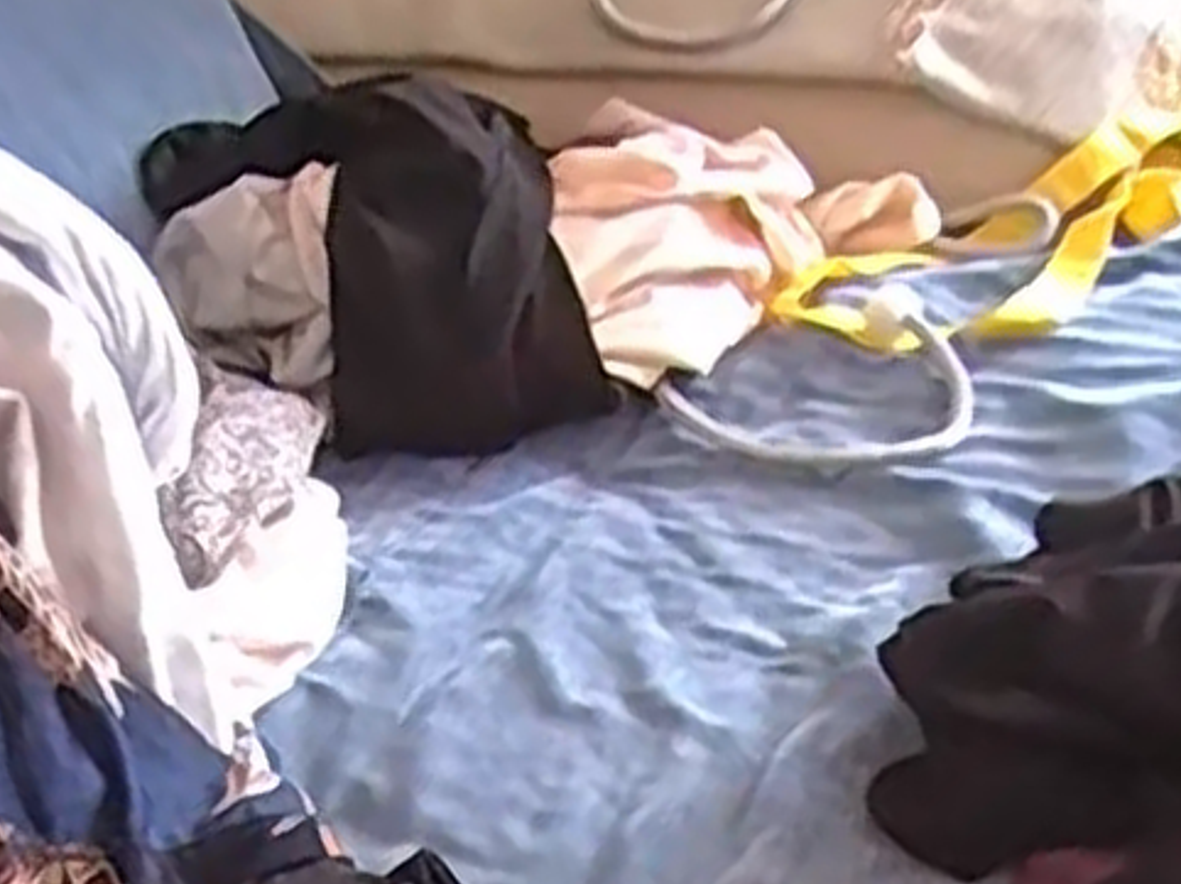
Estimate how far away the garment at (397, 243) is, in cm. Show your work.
Opposite edges: (324, 88), (436, 457)
True span ≈ 19.1 cm
Apparent span = √((436 - 324)² + (457 - 88)²) = 386 px
Focal length ≈ 1730 px
Depth = focal length × true span / apparent span = 1730 × 19.1 / 386 = 85.6 cm
